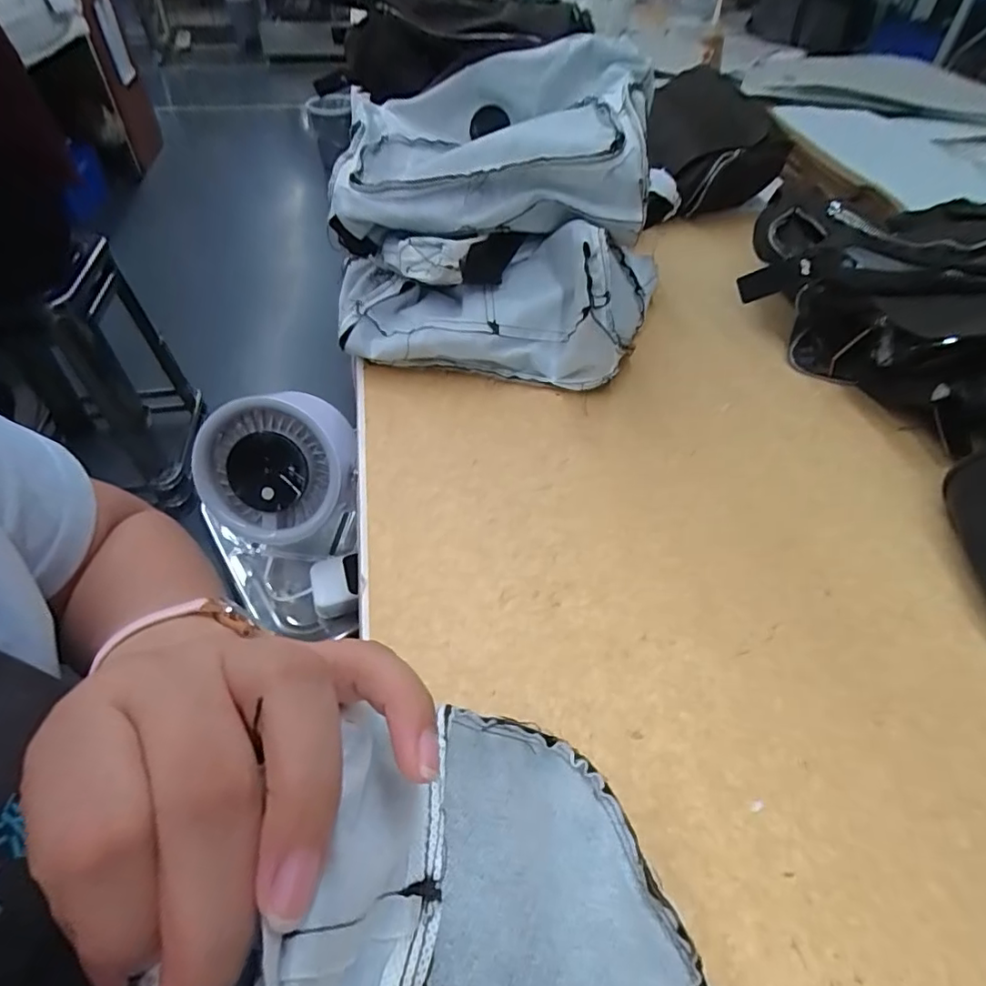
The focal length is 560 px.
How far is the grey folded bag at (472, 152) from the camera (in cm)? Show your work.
Edge pixels: (331, 173), (647, 171)
Physical size ≈ 27.7 cm
Size in pixels = √((647 − 331)² + (173 − 171)²) = 316 px
Distance = focal length × physical size ÷ size in pixels = 560 × 27.7 ÷ 316 = 49.1 cm
